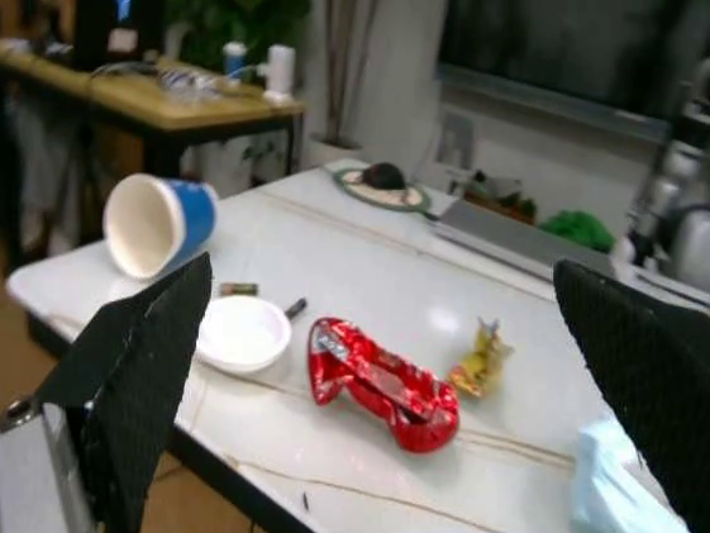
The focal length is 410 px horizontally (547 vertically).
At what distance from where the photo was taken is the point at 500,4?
7.090 feet

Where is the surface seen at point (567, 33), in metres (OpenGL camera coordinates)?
(1.055, 0.865, -2.047)

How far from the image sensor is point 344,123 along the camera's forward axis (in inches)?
107.90

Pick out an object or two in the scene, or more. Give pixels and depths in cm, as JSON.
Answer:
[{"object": "red wrapper", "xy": [382, 384], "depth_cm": 32.1}]

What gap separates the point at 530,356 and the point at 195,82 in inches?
48.75

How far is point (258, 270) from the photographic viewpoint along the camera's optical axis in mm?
504

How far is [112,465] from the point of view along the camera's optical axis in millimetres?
70

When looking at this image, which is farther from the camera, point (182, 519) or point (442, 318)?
point (182, 519)

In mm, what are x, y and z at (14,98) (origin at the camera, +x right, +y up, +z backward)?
(-1306, 484, -1514)

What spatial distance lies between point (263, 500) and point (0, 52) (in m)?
1.78

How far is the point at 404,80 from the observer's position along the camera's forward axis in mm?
2578

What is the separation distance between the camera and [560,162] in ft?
7.48

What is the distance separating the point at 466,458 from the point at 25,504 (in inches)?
12.91

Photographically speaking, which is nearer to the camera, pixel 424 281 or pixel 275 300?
pixel 275 300

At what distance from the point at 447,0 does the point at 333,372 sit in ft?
7.68

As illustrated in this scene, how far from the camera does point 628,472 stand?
0.29 m

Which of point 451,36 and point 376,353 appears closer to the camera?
point 376,353

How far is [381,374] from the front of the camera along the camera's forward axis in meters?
0.33
